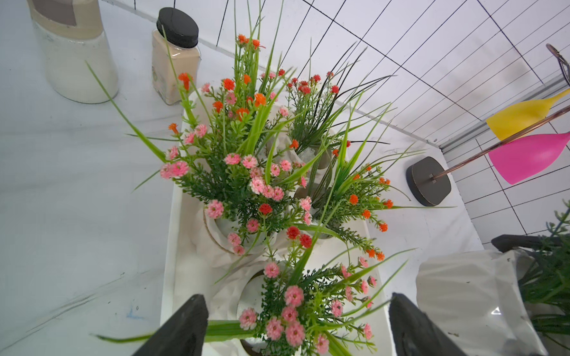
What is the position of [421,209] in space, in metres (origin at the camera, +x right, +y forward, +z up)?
(0.354, 0.548, -0.076)

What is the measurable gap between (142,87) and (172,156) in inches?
9.21

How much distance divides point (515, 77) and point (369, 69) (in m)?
0.427

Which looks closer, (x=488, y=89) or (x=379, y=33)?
(x=379, y=33)

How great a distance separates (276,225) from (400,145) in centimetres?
59.4

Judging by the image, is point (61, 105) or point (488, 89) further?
point (488, 89)

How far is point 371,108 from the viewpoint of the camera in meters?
0.625

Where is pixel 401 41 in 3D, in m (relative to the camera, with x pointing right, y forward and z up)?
(0.255, 0.464, 0.277)

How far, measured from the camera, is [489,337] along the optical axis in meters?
0.156

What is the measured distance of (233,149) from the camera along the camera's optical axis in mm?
157

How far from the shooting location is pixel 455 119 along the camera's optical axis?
2.277ft

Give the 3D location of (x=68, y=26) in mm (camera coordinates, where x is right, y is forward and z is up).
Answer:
(-193, 202, 127)

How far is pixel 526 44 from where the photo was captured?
0.490 metres

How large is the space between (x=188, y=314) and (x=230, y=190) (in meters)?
0.091

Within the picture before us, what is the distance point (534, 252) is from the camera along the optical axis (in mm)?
164

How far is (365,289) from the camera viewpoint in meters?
0.157

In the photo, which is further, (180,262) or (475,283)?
(180,262)

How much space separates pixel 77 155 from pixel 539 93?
1.053 metres

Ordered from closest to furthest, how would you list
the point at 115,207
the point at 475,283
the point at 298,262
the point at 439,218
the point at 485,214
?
the point at 298,262
the point at 475,283
the point at 115,207
the point at 439,218
the point at 485,214

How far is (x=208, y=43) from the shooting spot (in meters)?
0.415

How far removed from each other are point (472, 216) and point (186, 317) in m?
0.932

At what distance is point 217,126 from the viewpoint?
163mm

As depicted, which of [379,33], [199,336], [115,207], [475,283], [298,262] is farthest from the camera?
[379,33]
